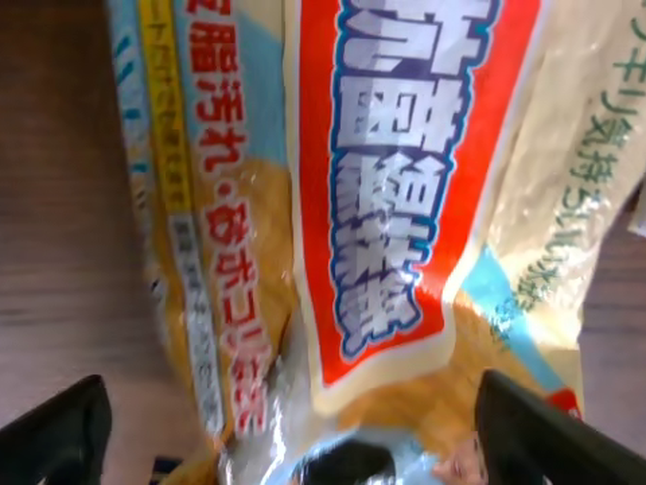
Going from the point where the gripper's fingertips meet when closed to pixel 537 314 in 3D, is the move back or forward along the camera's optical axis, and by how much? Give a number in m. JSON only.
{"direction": "forward", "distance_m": 0.022}

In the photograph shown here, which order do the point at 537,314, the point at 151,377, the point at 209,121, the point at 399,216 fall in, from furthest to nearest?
1. the point at 151,377
2. the point at 537,314
3. the point at 399,216
4. the point at 209,121

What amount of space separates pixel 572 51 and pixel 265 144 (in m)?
0.058

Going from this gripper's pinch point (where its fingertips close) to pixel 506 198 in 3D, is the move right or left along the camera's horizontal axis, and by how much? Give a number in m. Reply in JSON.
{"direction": "right", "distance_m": 0.046}

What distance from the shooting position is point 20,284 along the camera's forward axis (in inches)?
4.65

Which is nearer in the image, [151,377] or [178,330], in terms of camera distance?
[178,330]

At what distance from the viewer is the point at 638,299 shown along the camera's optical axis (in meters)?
0.154

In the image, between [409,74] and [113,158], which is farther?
[113,158]

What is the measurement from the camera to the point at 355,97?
79 mm

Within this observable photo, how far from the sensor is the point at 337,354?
0.095m

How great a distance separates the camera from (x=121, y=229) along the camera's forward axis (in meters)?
0.115

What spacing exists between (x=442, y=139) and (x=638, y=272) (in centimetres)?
10.6

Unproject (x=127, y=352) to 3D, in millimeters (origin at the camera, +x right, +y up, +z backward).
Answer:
(-62, -35, -133)

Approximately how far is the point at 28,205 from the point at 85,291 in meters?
0.029

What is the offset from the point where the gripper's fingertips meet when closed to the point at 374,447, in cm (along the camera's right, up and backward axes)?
(1.9, -1.4, -0.7)

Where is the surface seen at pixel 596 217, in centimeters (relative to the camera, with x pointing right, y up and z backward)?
(6.0, 0.5, -9.9)

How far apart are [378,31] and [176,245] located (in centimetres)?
5.0

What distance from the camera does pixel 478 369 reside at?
11.8 cm

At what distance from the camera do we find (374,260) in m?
0.096

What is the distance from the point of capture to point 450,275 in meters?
0.106

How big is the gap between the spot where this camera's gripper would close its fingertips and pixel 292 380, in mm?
9

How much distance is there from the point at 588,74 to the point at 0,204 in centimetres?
13.7

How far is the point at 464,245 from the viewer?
0.101 metres

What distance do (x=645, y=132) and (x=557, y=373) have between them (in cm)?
7.3

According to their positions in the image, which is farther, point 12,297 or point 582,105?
point 12,297

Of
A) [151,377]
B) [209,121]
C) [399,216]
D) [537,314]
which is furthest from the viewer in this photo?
[151,377]

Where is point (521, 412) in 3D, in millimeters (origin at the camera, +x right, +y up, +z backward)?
(35, -30, -79)
